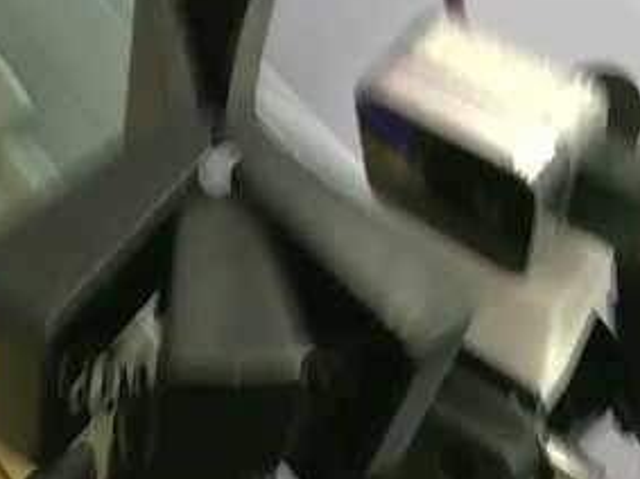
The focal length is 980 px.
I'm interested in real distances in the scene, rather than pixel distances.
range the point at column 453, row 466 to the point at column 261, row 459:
3 in
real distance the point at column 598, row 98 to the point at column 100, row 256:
4 in
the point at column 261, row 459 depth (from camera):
5 in
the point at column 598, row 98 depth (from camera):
7 in
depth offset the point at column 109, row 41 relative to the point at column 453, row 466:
13 in
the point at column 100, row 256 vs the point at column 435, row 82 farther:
the point at column 435, row 82
